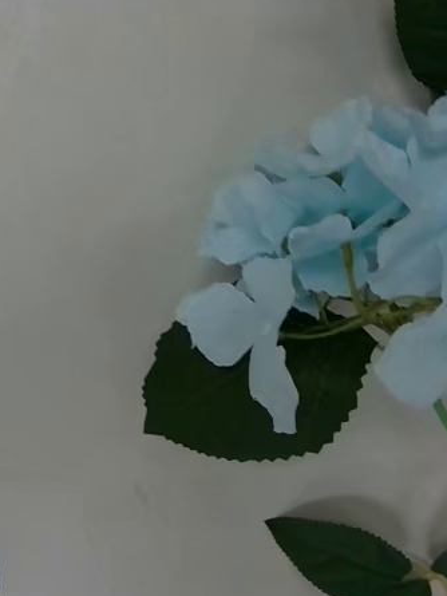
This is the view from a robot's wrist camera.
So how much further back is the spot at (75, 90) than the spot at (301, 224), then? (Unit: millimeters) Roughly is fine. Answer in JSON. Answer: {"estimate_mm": 31}
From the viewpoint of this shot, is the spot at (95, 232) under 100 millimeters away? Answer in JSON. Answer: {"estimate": false}
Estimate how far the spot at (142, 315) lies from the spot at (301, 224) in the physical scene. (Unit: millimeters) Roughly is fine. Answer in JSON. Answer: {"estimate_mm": 91}
